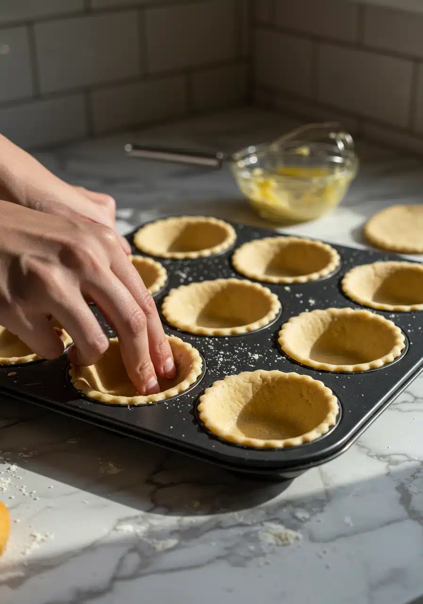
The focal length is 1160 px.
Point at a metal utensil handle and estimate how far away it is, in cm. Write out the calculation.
Location: (176, 155)
Edge pixels: (124, 148), (224, 160)
Span in the image = sqrt((224 - 124)^2 + (160 - 148)^2) = 101 px
Real span: about 8.8 cm
Distance from the camera = focal length * real span / span in the image = 1160 * 8.8 / 101 = 101.1 cm
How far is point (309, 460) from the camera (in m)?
0.69
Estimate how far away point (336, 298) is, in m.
0.85
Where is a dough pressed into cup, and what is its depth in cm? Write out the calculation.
Location: (268, 409)
Edge pixels: (197, 408), (338, 409)
Span in the image = sqrt((338 - 197)^2 + (409 - 408)^2) = 141 px
Real span: about 9.2 cm
Distance from the camera = focal length * real span / span in the image = 1160 * 9.2 / 141 = 75.7 cm
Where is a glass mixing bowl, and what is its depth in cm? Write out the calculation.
Location: (297, 172)
Edge pixels: (240, 188), (356, 157)
Span in the image = sqrt((356 - 240)^2 + (188 - 157)^2) = 120 px
Real span: about 10.5 cm
Distance from the camera = focal length * real span / span in the image = 1160 * 10.5 / 120 = 101.5 cm
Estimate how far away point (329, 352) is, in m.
0.83
